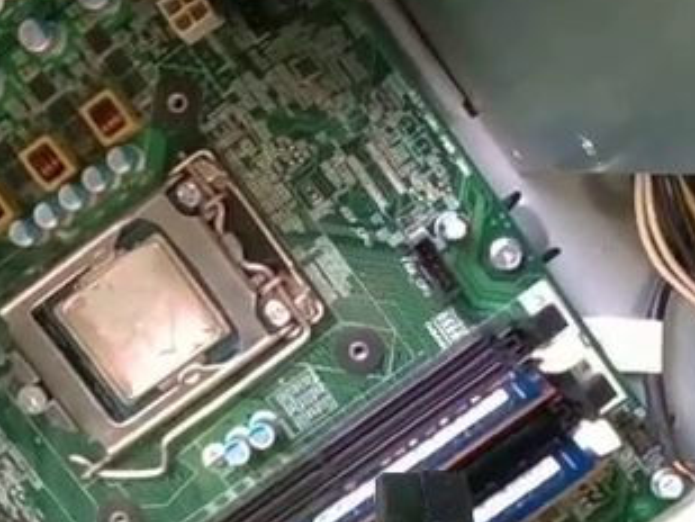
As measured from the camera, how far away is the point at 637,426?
22.5 cm

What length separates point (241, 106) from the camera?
0.216 meters

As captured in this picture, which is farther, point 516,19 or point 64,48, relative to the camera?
point 64,48

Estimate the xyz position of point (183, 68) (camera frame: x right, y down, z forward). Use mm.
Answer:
(-40, -46, 215)

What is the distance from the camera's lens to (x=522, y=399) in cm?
19.7

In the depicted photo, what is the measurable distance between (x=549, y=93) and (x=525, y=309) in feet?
0.263

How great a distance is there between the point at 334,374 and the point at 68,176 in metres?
0.081

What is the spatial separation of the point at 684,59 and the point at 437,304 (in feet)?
0.429

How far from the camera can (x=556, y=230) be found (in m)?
0.229

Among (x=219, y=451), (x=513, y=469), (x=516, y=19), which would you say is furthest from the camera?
(x=219, y=451)

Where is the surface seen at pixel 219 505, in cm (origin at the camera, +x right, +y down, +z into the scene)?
(-3.3, 6.2, 22.5)

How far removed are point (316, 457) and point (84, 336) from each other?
6.4cm

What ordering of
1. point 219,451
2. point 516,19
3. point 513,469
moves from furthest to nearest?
point 219,451
point 513,469
point 516,19

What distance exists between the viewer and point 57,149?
0.210 m

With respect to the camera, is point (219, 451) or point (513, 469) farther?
point (219, 451)

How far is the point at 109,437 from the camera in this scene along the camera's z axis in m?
0.218

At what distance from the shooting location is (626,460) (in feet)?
0.742

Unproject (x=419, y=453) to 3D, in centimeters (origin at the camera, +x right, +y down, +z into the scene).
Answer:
(1.6, 4.4, 20.2)

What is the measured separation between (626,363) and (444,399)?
0.048 meters

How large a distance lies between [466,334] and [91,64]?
11.3 centimetres

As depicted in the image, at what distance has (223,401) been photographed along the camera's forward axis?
22.1 centimetres

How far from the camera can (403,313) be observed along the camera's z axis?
22.1cm

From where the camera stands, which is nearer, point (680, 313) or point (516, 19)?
point (516, 19)
